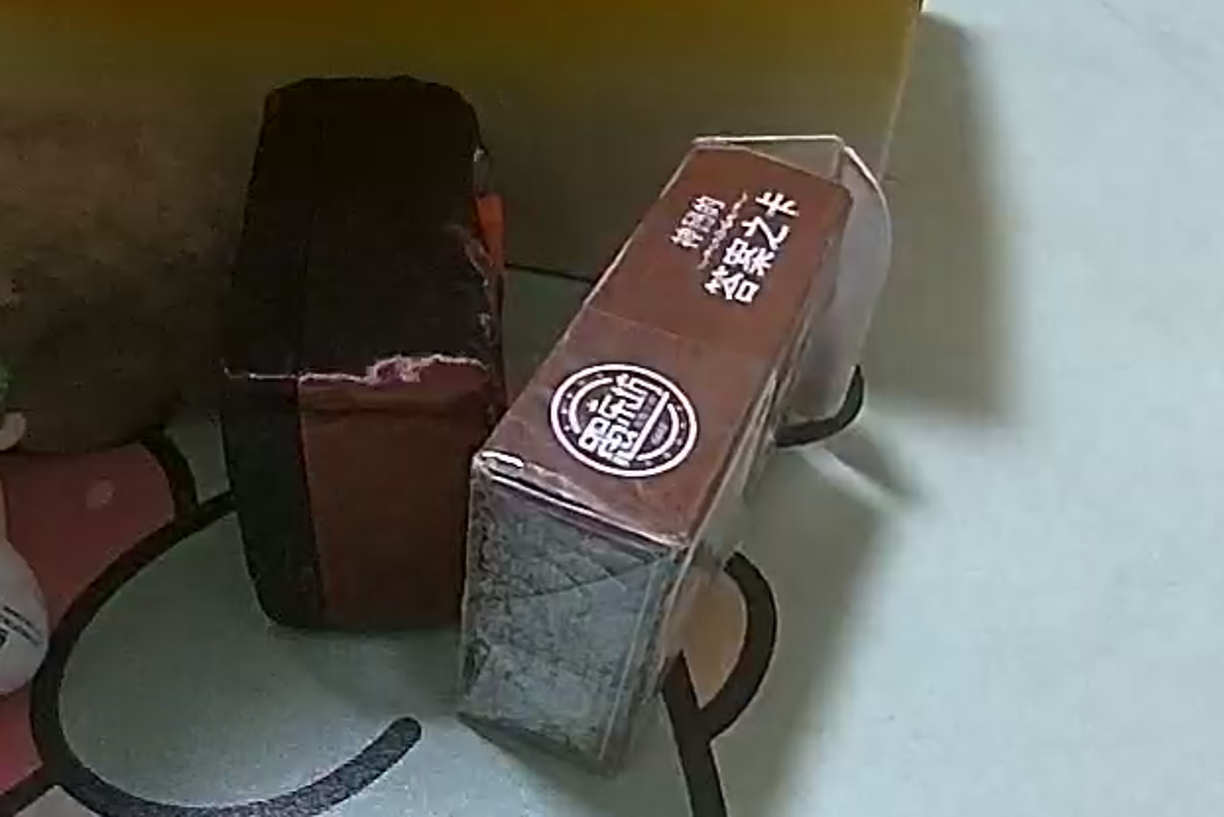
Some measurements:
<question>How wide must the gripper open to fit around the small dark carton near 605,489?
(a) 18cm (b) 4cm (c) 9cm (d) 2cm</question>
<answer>d</answer>
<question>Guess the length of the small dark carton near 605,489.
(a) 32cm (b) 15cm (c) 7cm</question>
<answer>c</answer>
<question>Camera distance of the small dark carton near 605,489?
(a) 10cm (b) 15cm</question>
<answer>a</answer>
